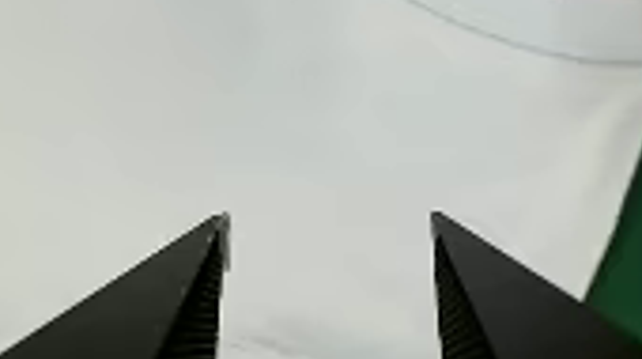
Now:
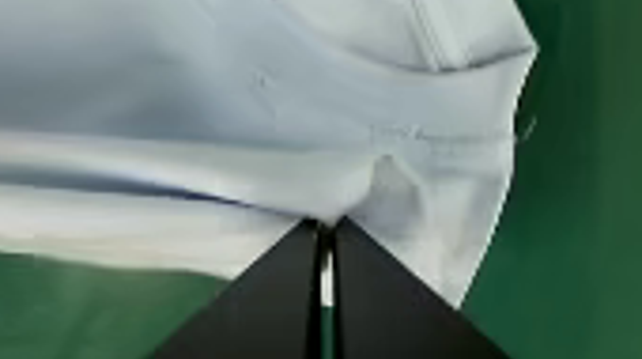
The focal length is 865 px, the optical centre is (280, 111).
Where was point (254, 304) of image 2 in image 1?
on the gripper
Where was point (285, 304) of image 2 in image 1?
on the gripper
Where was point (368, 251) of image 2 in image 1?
on the gripper
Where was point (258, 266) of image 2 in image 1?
on the gripper
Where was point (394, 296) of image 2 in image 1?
on the gripper
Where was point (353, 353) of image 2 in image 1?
on the gripper
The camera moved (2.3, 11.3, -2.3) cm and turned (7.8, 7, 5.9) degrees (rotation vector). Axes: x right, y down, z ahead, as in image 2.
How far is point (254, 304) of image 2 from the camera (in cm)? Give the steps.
Match in image 1: it moves with the camera, so can't triangulate
Estimated depth ≈ 12.5 cm
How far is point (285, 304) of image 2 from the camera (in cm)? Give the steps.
Match in image 1: it moves with the camera, so can't triangulate
Estimated depth ≈ 12.6 cm
